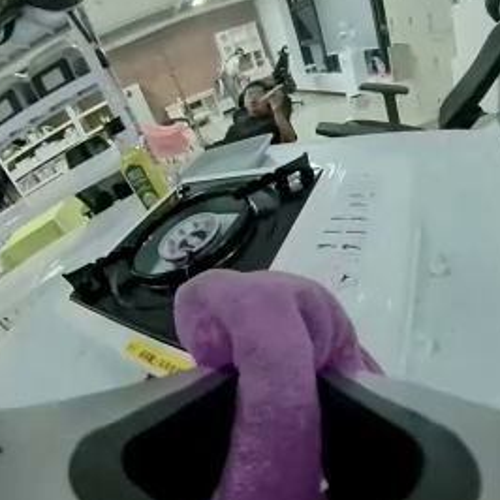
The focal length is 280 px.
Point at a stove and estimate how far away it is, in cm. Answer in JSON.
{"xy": [252, 222], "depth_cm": 25.3}
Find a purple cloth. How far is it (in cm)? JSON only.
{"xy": [273, 326], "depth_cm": 9.0}
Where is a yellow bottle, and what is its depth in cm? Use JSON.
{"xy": [140, 168], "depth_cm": 44.5}
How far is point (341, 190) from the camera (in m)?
0.24
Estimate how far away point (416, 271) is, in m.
0.25
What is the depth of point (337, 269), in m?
0.17
